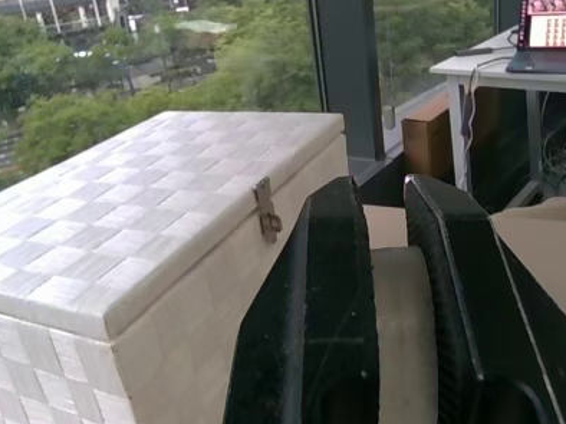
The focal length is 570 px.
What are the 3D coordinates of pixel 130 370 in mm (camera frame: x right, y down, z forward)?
(-83, 86, 328)

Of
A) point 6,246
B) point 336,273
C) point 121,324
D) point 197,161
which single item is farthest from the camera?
point 197,161

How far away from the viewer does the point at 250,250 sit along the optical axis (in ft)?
1.375

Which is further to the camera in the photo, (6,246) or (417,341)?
(6,246)

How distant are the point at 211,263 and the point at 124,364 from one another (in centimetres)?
8.4

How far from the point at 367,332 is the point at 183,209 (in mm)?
346

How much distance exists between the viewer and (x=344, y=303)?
0.214 feet

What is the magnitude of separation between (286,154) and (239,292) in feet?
0.387

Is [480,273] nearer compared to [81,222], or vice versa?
[480,273]

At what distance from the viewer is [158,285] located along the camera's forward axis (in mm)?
336

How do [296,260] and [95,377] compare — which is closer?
[296,260]

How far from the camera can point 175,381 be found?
0.362 metres

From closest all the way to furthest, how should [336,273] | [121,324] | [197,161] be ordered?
[336,273]
[121,324]
[197,161]

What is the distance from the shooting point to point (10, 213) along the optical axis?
43.9 cm

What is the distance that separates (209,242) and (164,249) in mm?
31

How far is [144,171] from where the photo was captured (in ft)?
1.564

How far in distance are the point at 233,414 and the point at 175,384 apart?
31.6 centimetres

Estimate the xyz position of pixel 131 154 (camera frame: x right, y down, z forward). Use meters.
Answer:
(-0.134, -0.052, 0.520)

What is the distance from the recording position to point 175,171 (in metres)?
0.465

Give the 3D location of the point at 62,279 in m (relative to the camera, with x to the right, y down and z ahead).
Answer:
(-0.123, 0.037, 0.337)

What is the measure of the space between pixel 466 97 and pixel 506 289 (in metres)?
1.573

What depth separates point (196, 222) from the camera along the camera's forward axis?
1.239ft

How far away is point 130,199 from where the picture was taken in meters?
0.430
